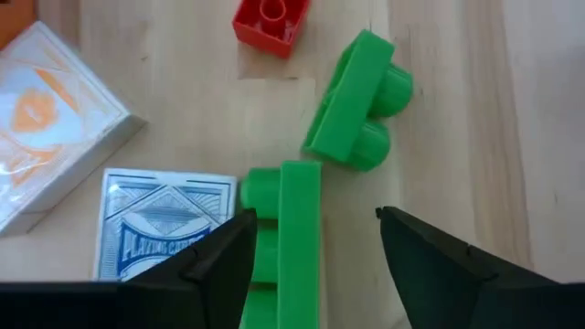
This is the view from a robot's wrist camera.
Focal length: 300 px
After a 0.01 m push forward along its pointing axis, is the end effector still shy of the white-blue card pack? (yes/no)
yes
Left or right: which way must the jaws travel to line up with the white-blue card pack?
left
